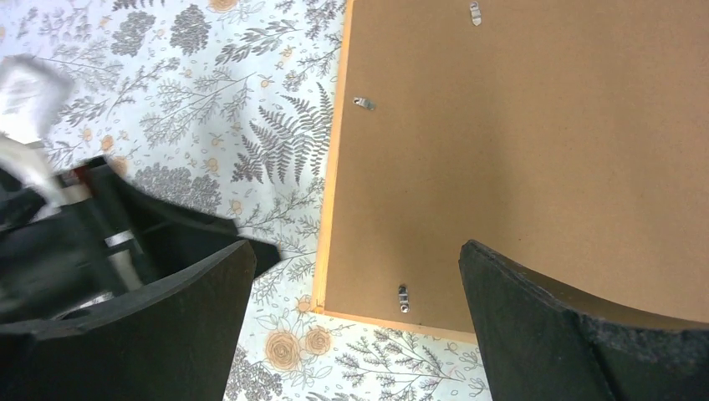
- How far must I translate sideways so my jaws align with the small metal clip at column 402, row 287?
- Close to 4.1 centimetres to the right.
